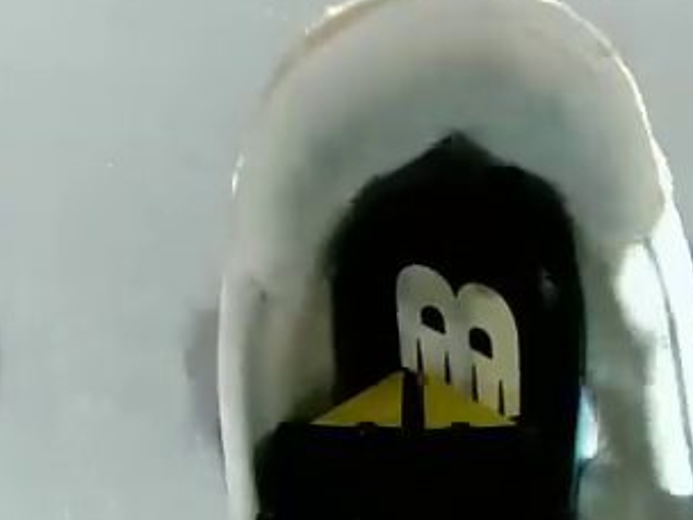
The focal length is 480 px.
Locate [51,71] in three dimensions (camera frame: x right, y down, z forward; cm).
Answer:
(-13.3, -7.5, 17.1)

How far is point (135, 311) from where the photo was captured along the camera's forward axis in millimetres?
163

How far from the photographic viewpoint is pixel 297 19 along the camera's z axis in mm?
159

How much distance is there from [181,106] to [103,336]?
8.9 cm

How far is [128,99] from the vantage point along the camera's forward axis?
0.544 feet

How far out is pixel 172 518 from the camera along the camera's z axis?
0.161 metres

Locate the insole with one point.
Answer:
[454,224]

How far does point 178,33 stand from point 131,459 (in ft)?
0.534

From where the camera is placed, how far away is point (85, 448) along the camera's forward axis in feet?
0.543

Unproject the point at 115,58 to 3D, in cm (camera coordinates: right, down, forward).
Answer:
(-9.7, -7.6, 16.7)

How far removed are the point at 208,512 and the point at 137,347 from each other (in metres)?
0.065

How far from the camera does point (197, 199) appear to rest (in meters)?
0.161

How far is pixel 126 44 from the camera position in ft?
0.547

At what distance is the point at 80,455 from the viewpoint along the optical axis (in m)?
0.166
